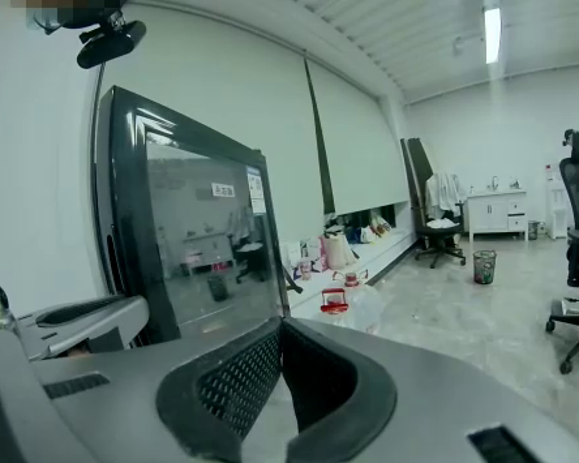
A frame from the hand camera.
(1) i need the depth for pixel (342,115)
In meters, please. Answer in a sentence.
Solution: The camera sees pixel (342,115) at a depth of 2.04 meters.
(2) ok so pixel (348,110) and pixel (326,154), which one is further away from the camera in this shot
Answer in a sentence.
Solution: Of the pair pixel (348,110) and pixel (326,154), the one farther out is pixel (348,110).
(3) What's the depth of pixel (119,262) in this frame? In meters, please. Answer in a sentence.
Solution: In camera coordinates, pixel (119,262) has a depth of 0.17 meters.
